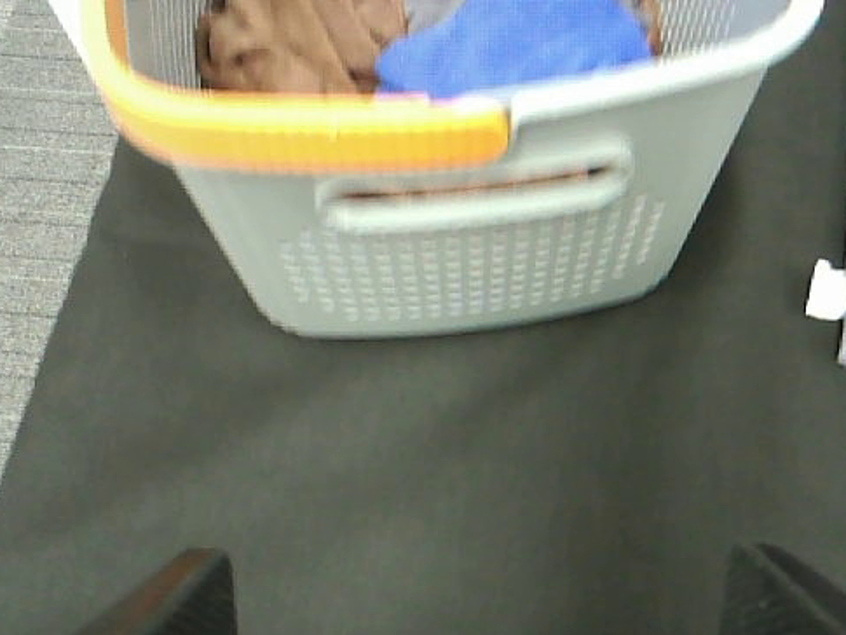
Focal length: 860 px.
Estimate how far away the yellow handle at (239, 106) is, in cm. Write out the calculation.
Actual span ≈ 12.6 cm
Edges: (90, 66), (461, 165)
Span in pixels = √((461 - 90)² + (165 - 66)²) = 384 px
Distance = focal length × actual span / span in pixels = 860 × 12.6 / 384 = 28.2 cm
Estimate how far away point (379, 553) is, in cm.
41.3
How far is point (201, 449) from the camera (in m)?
0.436
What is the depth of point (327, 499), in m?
0.425
